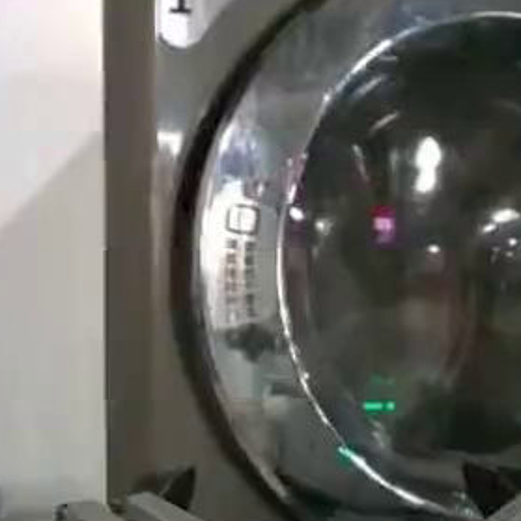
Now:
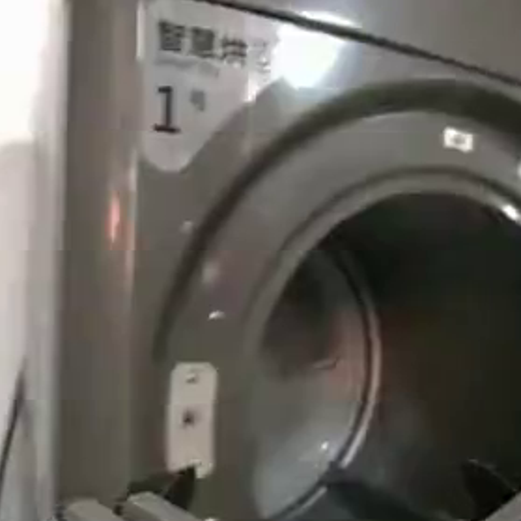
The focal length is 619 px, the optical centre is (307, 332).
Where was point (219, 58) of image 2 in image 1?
out of view
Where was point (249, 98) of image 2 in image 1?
out of view
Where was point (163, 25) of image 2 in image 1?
out of view
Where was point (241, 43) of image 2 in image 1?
out of view
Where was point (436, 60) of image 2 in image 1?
out of view
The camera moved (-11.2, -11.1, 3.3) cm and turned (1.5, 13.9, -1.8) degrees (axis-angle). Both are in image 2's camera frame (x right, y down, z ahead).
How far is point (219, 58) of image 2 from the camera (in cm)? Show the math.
Match in image 1: out of view, so can't triangulate
Depth by eye ≈ 44.5 cm
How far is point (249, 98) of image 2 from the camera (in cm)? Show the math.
Match in image 1: out of view, so can't triangulate
Depth by eye ≈ 45.6 cm
